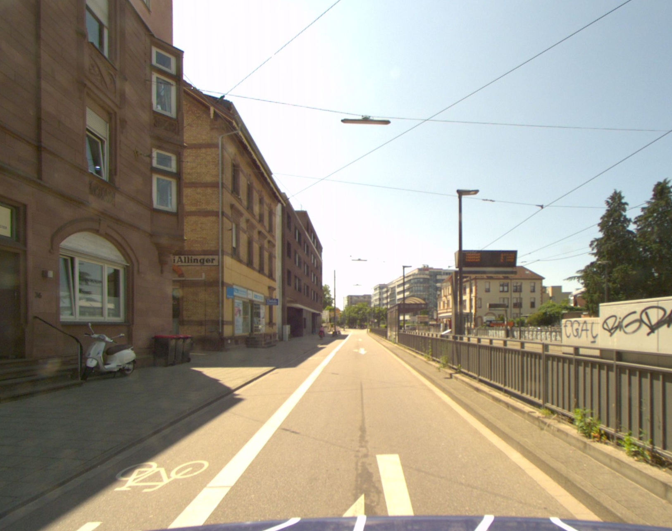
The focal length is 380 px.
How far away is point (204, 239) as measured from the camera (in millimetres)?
21257

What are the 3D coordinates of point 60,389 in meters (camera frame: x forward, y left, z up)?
(8.16, 5.89, -2.70)

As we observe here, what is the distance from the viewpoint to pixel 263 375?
12.0 metres

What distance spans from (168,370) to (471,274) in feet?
33.5

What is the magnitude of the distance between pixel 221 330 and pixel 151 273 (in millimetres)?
7396

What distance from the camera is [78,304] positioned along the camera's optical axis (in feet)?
34.7

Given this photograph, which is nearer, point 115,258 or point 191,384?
point 191,384

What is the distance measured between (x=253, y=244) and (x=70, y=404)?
2010 cm

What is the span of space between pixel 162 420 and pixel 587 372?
21.3 feet

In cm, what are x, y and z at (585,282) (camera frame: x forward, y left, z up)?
(4137, -2860, -188)

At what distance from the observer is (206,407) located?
24.3ft

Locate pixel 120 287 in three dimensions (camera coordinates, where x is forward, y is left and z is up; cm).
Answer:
(1232, 670, -79)

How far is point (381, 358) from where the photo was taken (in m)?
16.6

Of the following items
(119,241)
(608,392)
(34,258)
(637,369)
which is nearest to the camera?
(637,369)

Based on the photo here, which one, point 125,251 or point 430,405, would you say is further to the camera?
point 125,251

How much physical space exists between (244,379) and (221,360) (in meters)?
6.24

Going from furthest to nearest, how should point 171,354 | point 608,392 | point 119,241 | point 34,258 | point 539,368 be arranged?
point 171,354 > point 119,241 > point 34,258 > point 539,368 > point 608,392

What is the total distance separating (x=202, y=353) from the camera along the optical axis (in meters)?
19.5

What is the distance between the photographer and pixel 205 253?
21.1 meters

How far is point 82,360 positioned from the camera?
9.21 metres

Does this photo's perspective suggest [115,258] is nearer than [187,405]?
No

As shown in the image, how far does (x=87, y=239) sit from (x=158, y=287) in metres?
3.37

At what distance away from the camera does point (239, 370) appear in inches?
516
